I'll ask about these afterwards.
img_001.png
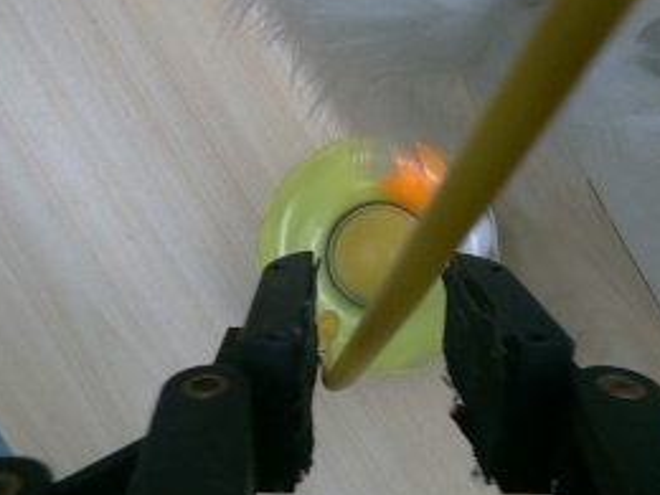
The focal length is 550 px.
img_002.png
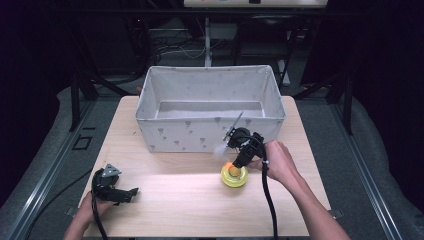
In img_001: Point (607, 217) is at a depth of 246 mm.
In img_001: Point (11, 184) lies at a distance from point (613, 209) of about 262 mm.
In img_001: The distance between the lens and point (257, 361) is 76 mm.
